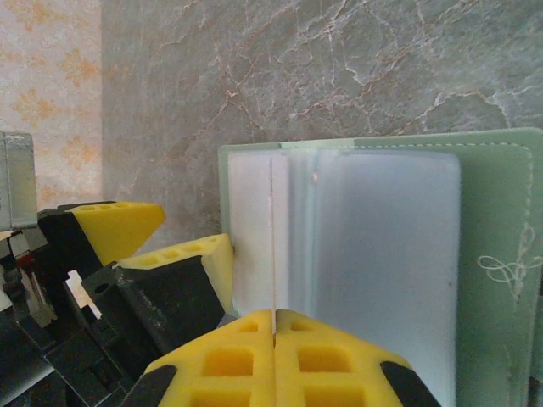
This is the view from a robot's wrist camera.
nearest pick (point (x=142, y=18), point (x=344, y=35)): Point (x=344, y=35)
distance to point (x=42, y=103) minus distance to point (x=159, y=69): 22 cm
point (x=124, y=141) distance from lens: 43 cm
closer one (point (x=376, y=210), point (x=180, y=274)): Point (x=376, y=210)
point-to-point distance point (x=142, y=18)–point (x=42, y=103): 30 cm
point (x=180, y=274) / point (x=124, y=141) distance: 34 cm
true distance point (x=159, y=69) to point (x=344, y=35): 23 cm
